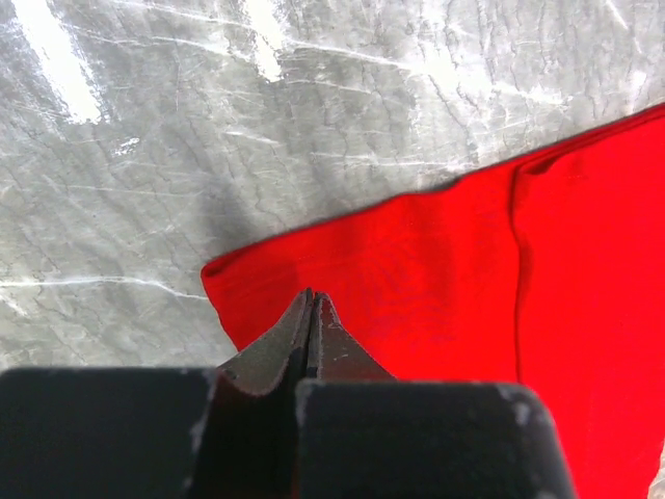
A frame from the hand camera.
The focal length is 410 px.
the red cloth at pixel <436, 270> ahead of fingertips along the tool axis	0.04 m.
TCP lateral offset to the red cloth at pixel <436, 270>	0.06 m right.
